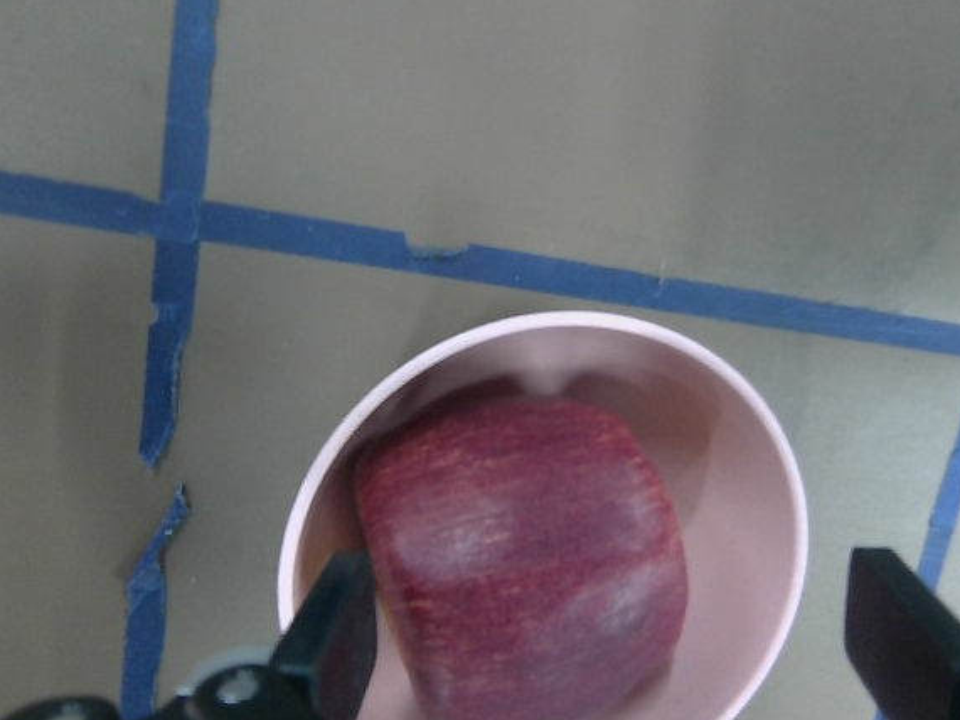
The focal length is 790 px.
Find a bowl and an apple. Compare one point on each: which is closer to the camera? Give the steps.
Bowl: at (711, 435), depth ≈ 21.0 cm
Apple: at (521, 528), depth ≈ 17.1 cm
Depths: 17.1 < 21.0
Closer to the camera: apple
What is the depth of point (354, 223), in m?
0.203
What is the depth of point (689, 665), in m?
0.208
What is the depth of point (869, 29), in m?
0.221
